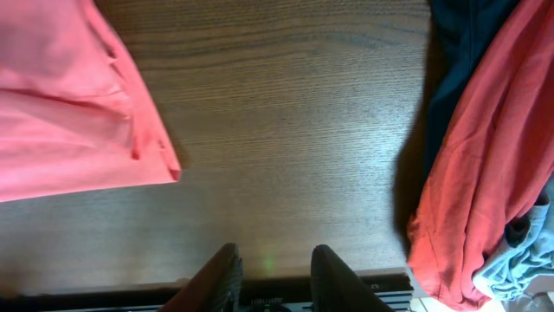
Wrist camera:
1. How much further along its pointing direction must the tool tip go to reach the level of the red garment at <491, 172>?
13.1 centimeters
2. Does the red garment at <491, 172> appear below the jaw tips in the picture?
no
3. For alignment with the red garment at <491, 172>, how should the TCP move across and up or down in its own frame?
right by 17.7 centimeters; down by 3.6 centimeters
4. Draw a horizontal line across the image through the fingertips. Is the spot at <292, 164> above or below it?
above
